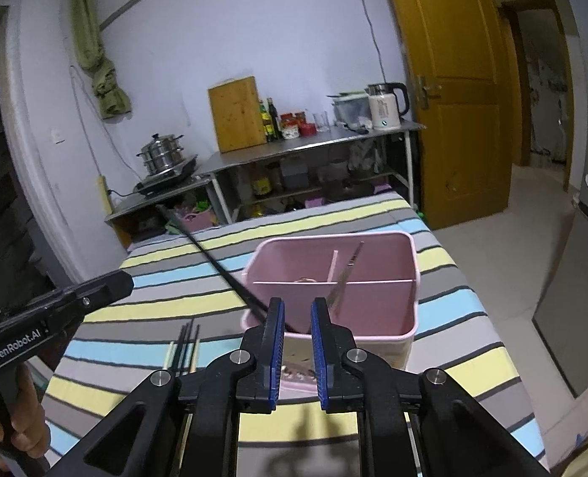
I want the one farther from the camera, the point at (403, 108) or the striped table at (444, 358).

the point at (403, 108)

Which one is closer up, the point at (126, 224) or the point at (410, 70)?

the point at (410, 70)

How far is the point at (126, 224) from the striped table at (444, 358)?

169.2 cm

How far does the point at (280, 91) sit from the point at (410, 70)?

77.6 cm

